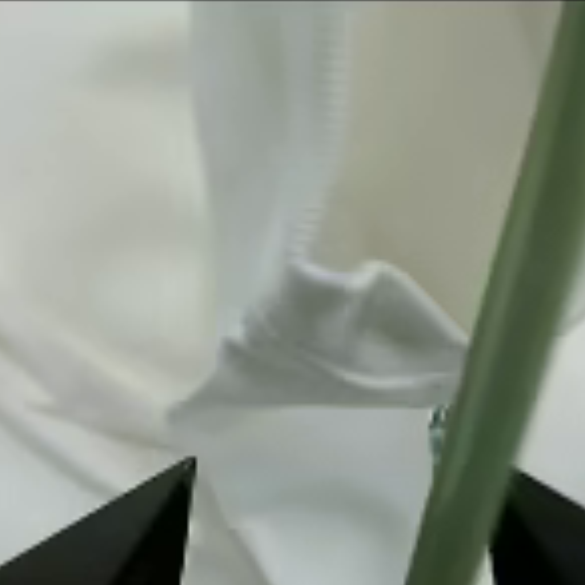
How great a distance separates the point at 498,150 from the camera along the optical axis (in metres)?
0.353

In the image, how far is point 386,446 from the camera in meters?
0.315

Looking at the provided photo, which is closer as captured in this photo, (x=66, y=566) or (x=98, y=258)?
(x=66, y=566)

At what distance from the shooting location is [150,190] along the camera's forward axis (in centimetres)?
29.2

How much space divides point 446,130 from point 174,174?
0.344 feet

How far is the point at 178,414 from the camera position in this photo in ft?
0.932

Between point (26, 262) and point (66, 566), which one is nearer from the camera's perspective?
point (66, 566)

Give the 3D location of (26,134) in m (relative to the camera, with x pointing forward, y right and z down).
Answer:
(0.280, -0.076, -0.045)

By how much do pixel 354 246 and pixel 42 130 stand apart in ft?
0.349

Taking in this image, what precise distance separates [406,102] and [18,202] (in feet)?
0.455

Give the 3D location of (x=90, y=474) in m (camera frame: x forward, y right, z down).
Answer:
(0.266, -0.056, 0.051)

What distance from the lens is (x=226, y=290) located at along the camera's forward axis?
29.3 centimetres

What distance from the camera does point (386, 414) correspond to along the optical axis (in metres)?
0.317

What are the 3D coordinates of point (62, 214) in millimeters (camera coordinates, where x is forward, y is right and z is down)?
(280, -66, -22)

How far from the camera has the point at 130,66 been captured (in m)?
0.295

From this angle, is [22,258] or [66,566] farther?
[22,258]

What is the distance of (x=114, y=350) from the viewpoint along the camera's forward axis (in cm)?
27.7

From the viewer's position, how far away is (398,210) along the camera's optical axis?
0.333m

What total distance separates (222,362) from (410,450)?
3.01 inches

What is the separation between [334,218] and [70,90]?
9.2cm

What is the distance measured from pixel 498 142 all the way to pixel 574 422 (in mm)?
106
